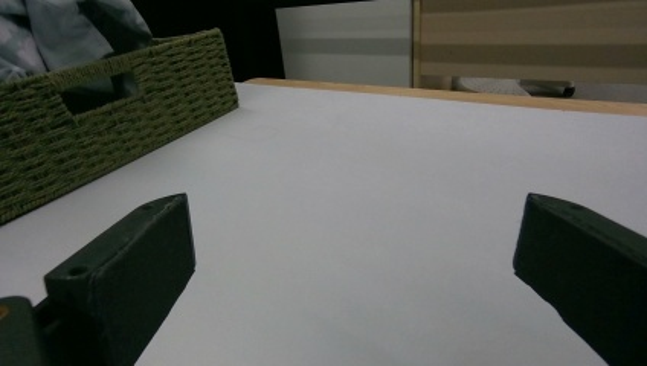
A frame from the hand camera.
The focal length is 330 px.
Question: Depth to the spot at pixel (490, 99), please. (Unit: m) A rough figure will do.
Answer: About 0.46m from the camera.

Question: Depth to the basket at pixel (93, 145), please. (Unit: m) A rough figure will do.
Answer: About 0.38m from the camera.

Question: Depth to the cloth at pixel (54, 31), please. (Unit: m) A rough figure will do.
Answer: About 0.35m from the camera.

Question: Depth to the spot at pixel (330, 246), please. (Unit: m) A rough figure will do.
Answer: About 0.24m from the camera.

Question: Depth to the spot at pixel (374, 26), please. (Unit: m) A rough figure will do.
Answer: About 1.52m from the camera.

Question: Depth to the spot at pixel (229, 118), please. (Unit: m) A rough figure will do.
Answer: About 0.50m from the camera.

